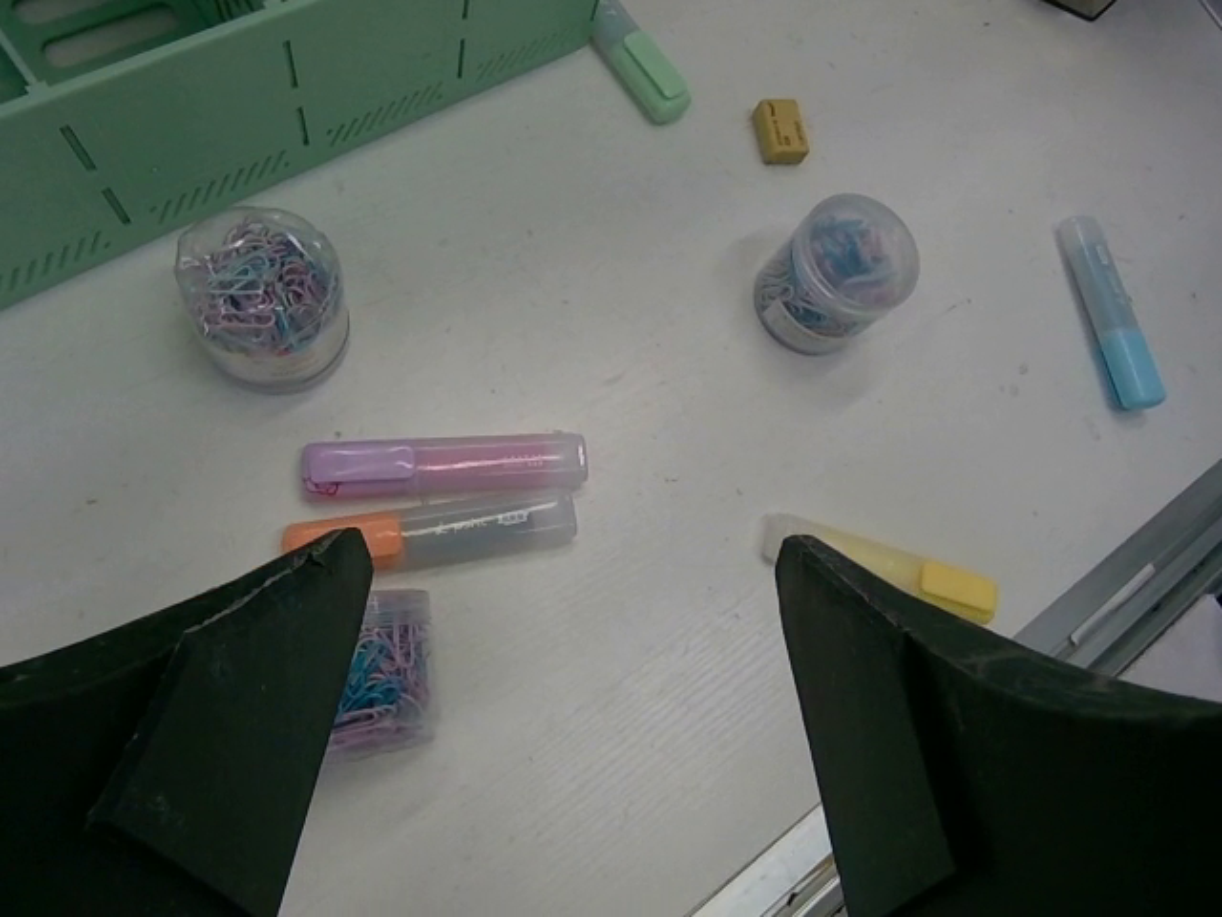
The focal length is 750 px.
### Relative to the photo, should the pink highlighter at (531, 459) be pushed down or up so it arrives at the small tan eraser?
Up.

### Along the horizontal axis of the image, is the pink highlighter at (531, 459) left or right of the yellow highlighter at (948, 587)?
Left.

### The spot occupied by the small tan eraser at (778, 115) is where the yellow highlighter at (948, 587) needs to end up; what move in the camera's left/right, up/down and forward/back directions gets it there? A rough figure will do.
3 in to the left, then 10 in up, then 2 in forward.

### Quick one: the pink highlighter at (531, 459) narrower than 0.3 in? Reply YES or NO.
NO.

